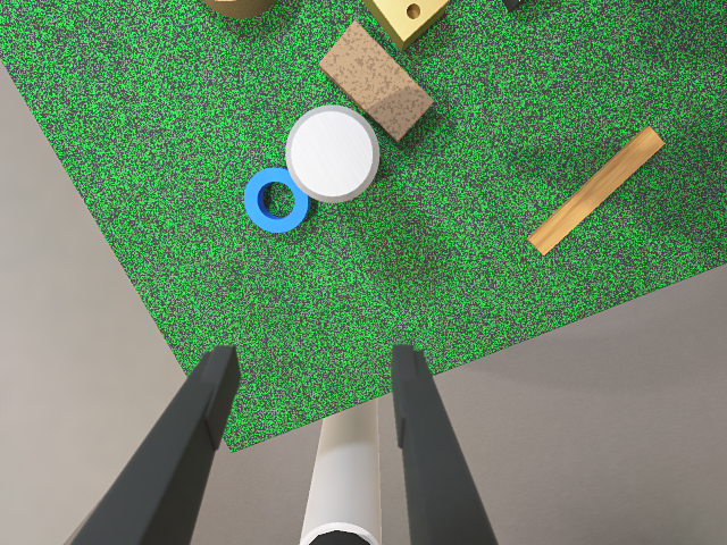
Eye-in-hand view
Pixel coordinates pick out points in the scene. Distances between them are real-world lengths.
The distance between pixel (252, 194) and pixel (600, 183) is 30 cm.
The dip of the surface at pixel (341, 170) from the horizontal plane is 0°.
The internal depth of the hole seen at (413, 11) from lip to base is 1 cm.
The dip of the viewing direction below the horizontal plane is 76°.
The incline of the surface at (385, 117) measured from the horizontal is 1°.
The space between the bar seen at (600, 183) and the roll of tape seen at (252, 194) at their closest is 20 cm.
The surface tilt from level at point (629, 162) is 0°.
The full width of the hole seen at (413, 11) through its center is 1 cm.
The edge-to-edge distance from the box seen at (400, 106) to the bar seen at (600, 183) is 14 cm.
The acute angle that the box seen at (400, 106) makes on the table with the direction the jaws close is 43°.
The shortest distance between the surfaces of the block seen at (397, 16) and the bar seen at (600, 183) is 18 cm.
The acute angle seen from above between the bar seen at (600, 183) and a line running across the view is 47°.
